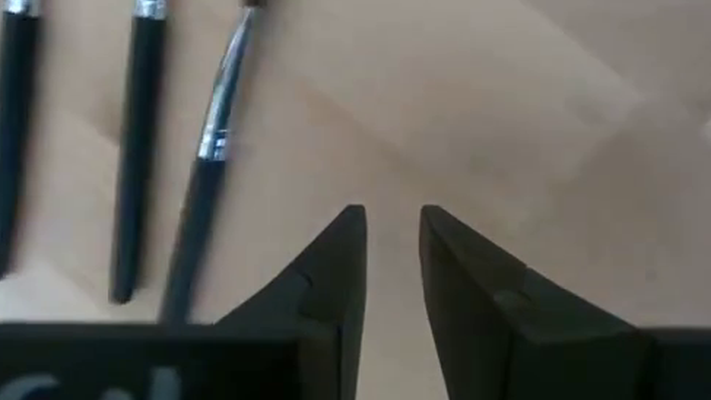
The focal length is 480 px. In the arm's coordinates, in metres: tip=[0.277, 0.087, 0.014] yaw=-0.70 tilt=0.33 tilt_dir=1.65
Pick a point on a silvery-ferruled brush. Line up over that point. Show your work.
Silvery-ferruled brush: pixel (21, 29)
Going straight down, the gripper lands at: (402, 227)
Error right in the image: about -0.101 m
Error up in the image: about 0.050 m
Image right, in the arm's axes = (cos(yaw), sin(yaw)) = (cos(-0.70), sin(-0.70)) = (0.765, -0.644)
Image up, in the arm's axes = (-sin(yaw), cos(yaw)) = (0.644, 0.765)
Move = error right * image right + error up * image up = -0.101 * (0.765, -0.644) + 0.050 * (0.644, 0.765) = (-0.045, 0.103) m
New position = tip + move = (0.277, 0.087) + (-0.045, 0.103) = (0.232, 0.190) m
Distance to move = sqrt((-0.045)^2 + 0.103^2) = 0.112 m
Lined up to begin with (within 0.02 m)? 0.112 >= 0.02, so no
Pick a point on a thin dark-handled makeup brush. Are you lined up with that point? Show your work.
Thin dark-handled makeup brush: pixel (205, 183)
Going straight down, the gripper lands at: (402, 227)
Error right in the image: about -0.051 m
Error up in the image: about 0.009 m
Image right, in the arm's axes = (cos(yaw), sin(yaw)) = (cos(-0.70), sin(-0.70)) = (0.765, -0.644)
Image up, in the arm's axes = (-sin(yaw), cos(yaw)) = (0.644, 0.765)
Move = error right * image right + error up * image up = -0.051 * (0.765, -0.644) + 0.009 * (0.644, 0.765) = (-0.033, 0.040) m
New position = tip + move = (0.277, 0.087) + (-0.033, 0.040) = (0.244, 0.127) m
Distance to move = sqrt((-0.033)^2 + 0.040^2) = 0.052 m
Lined up (within 0.02 m)? 0.052 >= 0.02, so no
